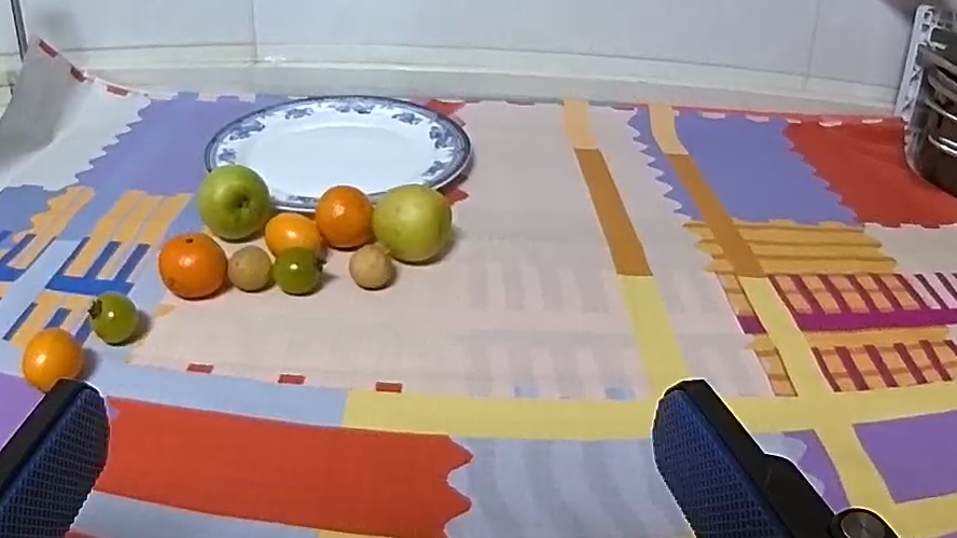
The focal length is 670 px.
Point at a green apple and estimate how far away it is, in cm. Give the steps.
Location: (231, 195)
Edge pixels: (197, 202), (269, 202)
Apparent size = 269 − 197 = 72 px
Real size ≈ 4.8 cm
Distance from the camera = focal length × real size / apparent size = 670 × 4.8 / 72 = 44.7 cm
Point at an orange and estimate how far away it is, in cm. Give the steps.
Location: (189, 263)
Edge pixels: (192, 233), (192, 299)
Apparent size = 299 − 233 = 66 px
Real size ≈ 3.9 cm
Distance from the camera = focal length × real size / apparent size = 670 × 3.9 / 66 = 39.6 cm
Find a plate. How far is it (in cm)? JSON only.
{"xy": [308, 147], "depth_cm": 57.5}
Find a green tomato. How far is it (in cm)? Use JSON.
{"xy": [111, 312], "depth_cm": 34.0}
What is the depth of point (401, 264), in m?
0.419
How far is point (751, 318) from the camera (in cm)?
36.0
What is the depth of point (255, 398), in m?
0.315
